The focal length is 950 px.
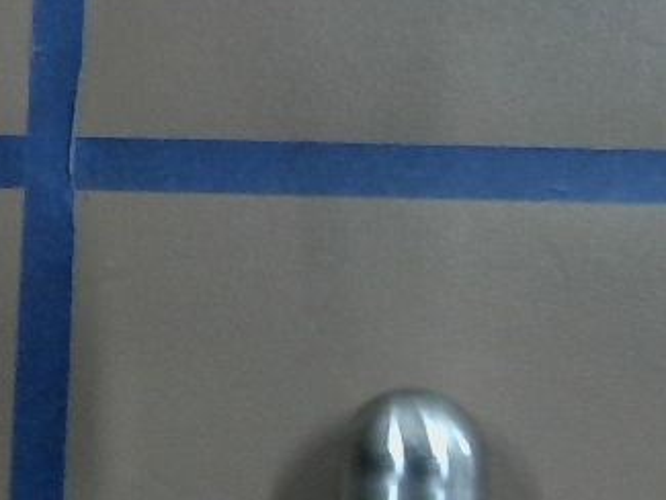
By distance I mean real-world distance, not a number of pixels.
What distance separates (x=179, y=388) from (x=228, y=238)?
0.028 metres

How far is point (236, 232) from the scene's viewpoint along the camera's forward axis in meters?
0.171

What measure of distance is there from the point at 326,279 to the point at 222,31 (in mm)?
49

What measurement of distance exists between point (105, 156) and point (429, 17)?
0.064 m

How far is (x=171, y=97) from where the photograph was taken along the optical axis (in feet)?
0.560

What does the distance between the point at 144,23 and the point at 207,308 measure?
0.174 ft

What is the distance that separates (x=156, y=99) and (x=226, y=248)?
0.099 ft

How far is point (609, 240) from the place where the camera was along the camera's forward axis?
17.1 cm

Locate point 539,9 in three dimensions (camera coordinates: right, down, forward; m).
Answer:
(0.037, -0.044, 0.171)

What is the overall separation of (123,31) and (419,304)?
0.073 m

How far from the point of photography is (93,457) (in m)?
0.170

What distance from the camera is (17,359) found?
170 millimetres

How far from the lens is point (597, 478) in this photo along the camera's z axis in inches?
6.73

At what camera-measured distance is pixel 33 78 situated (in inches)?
6.72

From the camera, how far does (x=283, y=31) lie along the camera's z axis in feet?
0.561

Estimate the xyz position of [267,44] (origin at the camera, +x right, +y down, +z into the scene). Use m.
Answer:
(-0.012, -0.037, 0.171)

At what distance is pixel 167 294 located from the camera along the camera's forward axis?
171 mm

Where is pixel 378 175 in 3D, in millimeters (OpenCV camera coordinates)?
(8, -13, 171)
